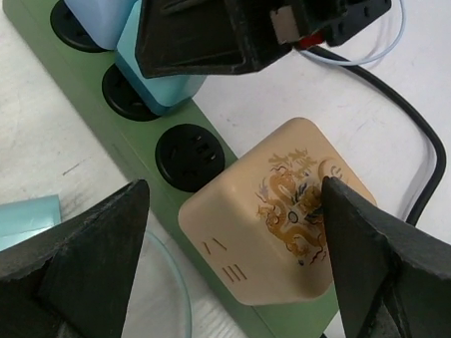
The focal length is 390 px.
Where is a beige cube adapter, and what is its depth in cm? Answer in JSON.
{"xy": [253, 221], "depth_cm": 12.8}
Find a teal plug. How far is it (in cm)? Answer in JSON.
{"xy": [163, 94], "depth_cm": 17.9}
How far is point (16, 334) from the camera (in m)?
0.07
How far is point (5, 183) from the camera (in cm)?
18.9
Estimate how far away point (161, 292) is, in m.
0.20
